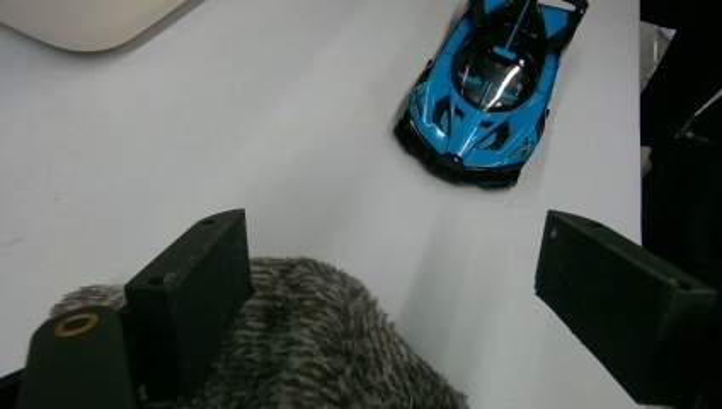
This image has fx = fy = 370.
Prompt: I'd like to know the distance between pixel (465, 230) and pixel (535, 311).
1) 0.02 m
2) 0.01 m
3) 0.05 m
Response: 3

Prompt: Does pixel (465, 230) lie farther from the camera than pixel (697, 385)?
1) No
2) Yes
Response: 2

Prompt: Tell me if pixel (232, 188) is nearer to the camera than 0.1 m.
1) No
2) Yes
Response: 1

